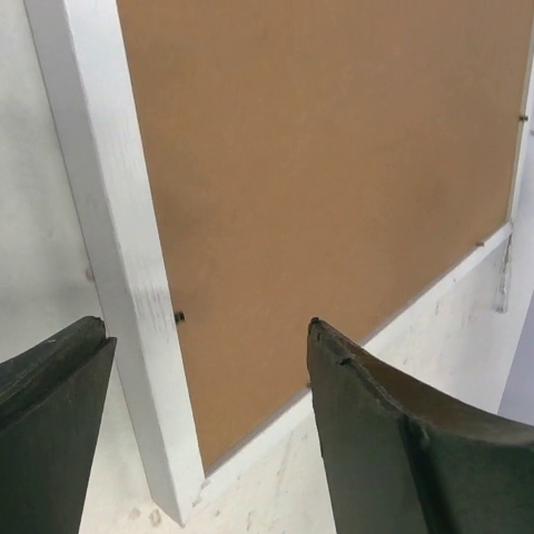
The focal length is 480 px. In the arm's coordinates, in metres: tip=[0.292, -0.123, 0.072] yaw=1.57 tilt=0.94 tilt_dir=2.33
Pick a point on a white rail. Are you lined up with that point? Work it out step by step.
White rail: at (126, 256)
Where the gripper would land if lowered straight down: (123, 292)
Offset right in the image ≈ 0.001 m
Offset up in the image ≈ 0.015 m
Image right, in the arm's axes = (cos(yaw), sin(yaw)) = (cos(1.57), sin(1.57)) = (0.001, 1.000)
Image up, in the arm's axes = (-sin(yaw), cos(yaw)) = (-1.000, 0.001)
Move = offset right × image right + offset up × image up = 0.001 × (0.001, 1.000) + 0.015 × (-1.000, 0.001) = (-0.015, 0.001) m
Target = tip + move = (0.292, -0.123) + (-0.015, 0.001) = (0.277, -0.122) m
Length of the move = √((-0.015)² + 0.001²) = 0.015 m
Lined up (within 0.02 m)? 0.015 < 0.02, so yes
